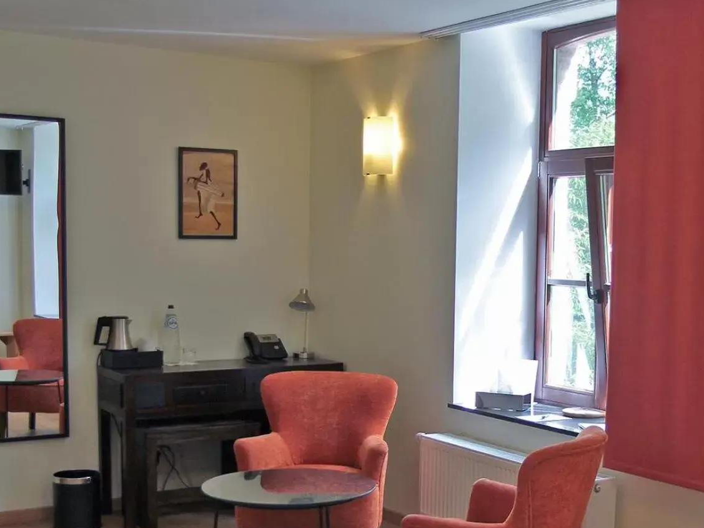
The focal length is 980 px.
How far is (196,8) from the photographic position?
14.5 ft

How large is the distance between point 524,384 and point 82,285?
241 centimetres

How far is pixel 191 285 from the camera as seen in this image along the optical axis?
5.58 meters

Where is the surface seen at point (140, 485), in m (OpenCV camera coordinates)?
(-1.06, 1.11, 4.95)

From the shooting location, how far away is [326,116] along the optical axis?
574 centimetres

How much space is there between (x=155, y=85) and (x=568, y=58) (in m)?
2.26

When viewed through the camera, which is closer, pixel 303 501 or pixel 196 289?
pixel 303 501

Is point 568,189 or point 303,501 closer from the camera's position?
point 303,501

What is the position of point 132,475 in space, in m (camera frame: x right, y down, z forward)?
(-1.10, 1.06, 4.93)

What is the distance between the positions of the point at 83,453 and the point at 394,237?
6.64 ft

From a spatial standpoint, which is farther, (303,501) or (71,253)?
(71,253)

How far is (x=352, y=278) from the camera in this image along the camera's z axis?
216 inches

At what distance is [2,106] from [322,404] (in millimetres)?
2234

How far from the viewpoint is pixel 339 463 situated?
4.61m

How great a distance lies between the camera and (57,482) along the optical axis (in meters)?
4.92

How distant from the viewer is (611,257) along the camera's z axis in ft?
13.3

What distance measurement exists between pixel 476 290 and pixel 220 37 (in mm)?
1840

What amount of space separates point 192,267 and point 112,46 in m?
1.27

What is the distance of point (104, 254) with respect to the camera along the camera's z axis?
17.5ft

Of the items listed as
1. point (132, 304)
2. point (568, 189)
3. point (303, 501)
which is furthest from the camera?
point (132, 304)

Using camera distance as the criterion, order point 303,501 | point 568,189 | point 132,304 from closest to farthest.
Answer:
point 303,501 < point 568,189 < point 132,304

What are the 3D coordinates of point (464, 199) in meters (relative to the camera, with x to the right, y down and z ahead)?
(0.54, -0.31, 4.67)

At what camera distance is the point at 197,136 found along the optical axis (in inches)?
219
